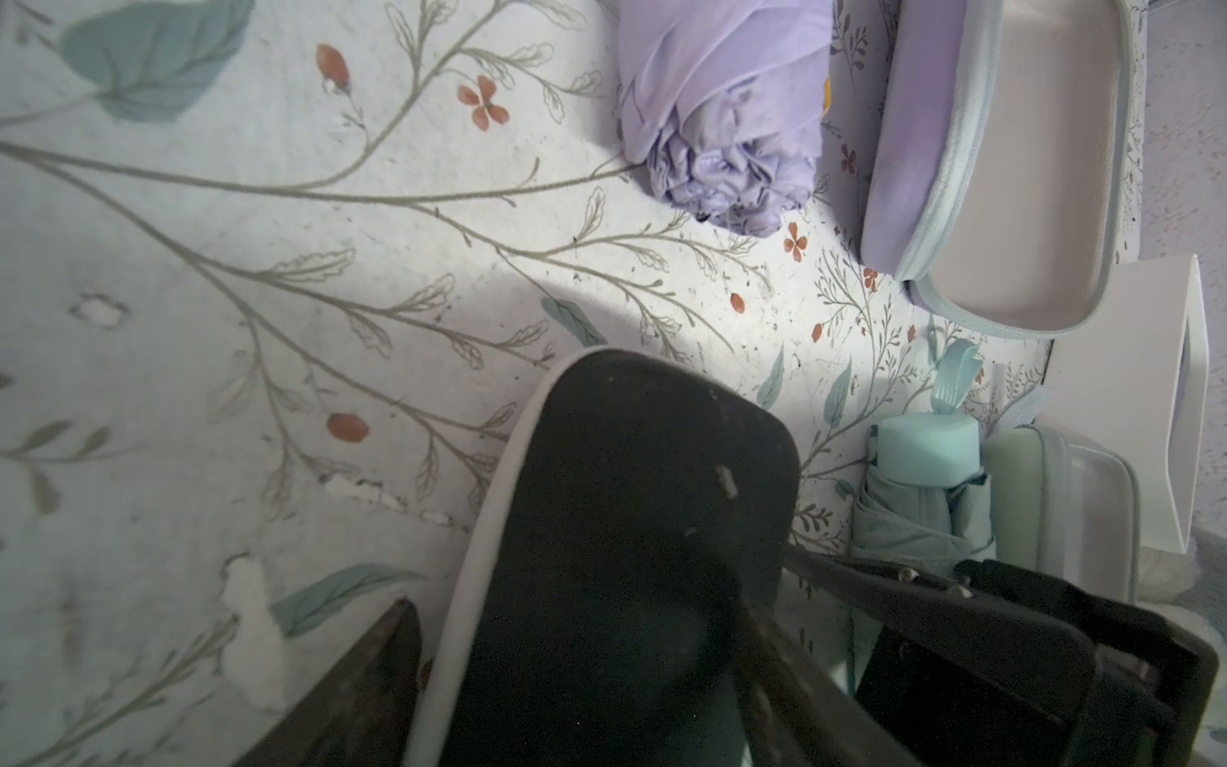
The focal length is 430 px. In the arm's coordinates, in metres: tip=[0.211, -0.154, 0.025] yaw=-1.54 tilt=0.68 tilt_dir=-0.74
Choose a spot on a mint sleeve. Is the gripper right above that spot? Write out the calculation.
Mint sleeve: pixel (1062, 504)
Going straight down, the gripper lands at: (584, 622)
Error right in the picture ≈ 0.265 m
Error up in the picture ≈ -0.008 m (measured parallel to the ground, though from here the point appears above the landing spot)
Picture right, in the arm's axes = (cos(yaw), sin(yaw)) = (cos(-1.54), sin(-1.54)) = (0.031, -1.000)
Picture up, in the arm's axes = (-sin(yaw), cos(yaw)) = (1.000, 0.031)
Move = error right × picture right + error up × picture up = 0.265 × (0.031, -1.000) + (-0.008) × (1.000, 0.031) = (0.000, -0.265) m
Goal = tip + move = (0.211, -0.154) + (0.000, -0.265) = (0.211, -0.419) m
Distance to move = √(0.000² + (-0.265)²) = 0.265 m
Lined up (within 0.02 m)? 0.265 ≥ 0.02, so no
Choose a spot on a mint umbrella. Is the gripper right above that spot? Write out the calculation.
Mint umbrella: pixel (926, 491)
Going straight down, the gripper lands at: (584, 622)
Error right in the picture ≈ 0.166 m
Error up in the picture ≈ 0.006 m
Picture right, in the arm's axes = (cos(yaw), sin(yaw)) = (cos(-1.54), sin(-1.54)) = (0.031, -1.000)
Picture up, in the arm's axes = (-sin(yaw), cos(yaw)) = (1.000, 0.031)
Move = error right × picture right + error up × picture up = 0.166 × (0.031, -1.000) + 0.006 × (1.000, 0.031) = (0.011, -0.166) m
Goal = tip + move = (0.211, -0.154) + (0.011, -0.166) = (0.222, -0.320) m
Distance to move = √(0.011² + (-0.166)²) = 0.166 m
Lined up (within 0.02 m)? 0.166 ≥ 0.02, so no
